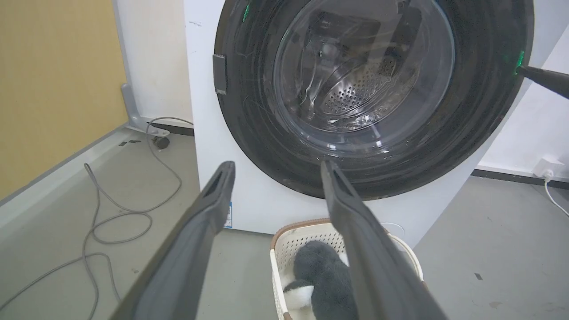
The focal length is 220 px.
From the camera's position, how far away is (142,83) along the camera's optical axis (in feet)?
3.186

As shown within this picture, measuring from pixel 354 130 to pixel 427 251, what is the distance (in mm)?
516

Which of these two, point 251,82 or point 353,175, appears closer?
point 251,82

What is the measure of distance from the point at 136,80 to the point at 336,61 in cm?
95.6

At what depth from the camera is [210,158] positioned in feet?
1.620

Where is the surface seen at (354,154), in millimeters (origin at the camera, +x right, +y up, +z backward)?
(153, 0, -469)

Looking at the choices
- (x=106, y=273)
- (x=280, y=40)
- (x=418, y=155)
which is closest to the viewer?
(x=280, y=40)

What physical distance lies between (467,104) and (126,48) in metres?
1.161

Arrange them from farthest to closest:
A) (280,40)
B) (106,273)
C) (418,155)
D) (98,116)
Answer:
(98,116) → (106,273) → (418,155) → (280,40)

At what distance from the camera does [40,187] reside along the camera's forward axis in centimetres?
65.9

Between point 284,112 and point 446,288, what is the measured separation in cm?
65.4

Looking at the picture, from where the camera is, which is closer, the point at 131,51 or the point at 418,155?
the point at 418,155

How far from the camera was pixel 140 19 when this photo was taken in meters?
0.826

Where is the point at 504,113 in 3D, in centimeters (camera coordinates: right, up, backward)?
(36.7, 6.9, -34.2)

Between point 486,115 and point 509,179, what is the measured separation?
1.109m

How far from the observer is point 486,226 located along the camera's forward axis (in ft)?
2.594

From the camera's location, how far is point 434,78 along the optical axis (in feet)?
1.262

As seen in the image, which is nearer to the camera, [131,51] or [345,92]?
[345,92]

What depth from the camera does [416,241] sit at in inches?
23.69

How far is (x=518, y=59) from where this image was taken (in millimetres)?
296

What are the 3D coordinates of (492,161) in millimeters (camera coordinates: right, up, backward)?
(1029, -29, -1026)

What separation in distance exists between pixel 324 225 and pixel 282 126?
0.897ft

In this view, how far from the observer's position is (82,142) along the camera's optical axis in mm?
776
